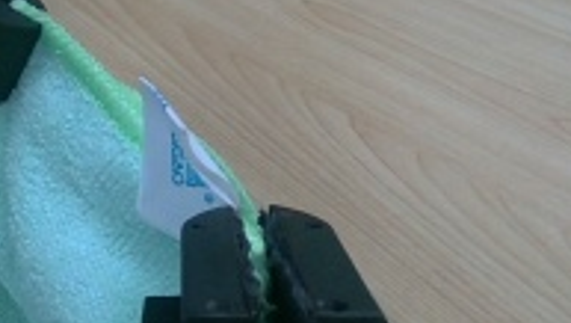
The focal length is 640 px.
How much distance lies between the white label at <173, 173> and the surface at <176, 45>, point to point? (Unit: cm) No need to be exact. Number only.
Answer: 19
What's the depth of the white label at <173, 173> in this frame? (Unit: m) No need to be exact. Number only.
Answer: 0.10
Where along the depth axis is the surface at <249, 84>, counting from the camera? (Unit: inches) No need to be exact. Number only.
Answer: 10
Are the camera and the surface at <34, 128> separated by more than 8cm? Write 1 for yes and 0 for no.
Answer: 1
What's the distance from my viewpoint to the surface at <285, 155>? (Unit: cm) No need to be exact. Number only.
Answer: 23
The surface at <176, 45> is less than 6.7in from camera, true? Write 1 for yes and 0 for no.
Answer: 0
